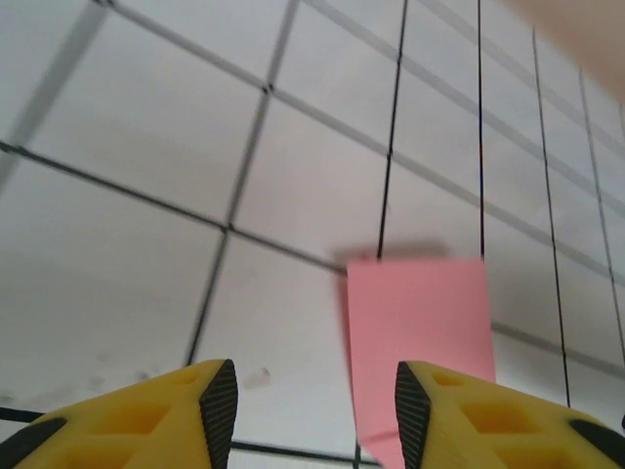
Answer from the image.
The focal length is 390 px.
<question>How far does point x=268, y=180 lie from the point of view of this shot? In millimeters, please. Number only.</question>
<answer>226</answer>
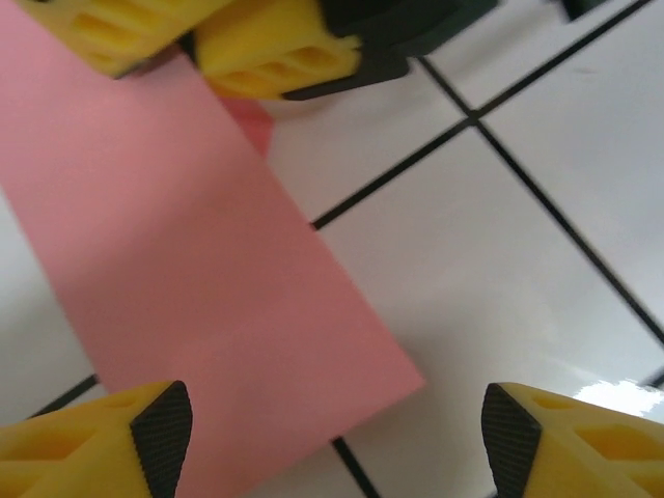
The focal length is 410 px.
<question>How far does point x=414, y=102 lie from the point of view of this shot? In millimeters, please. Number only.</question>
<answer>146</answer>
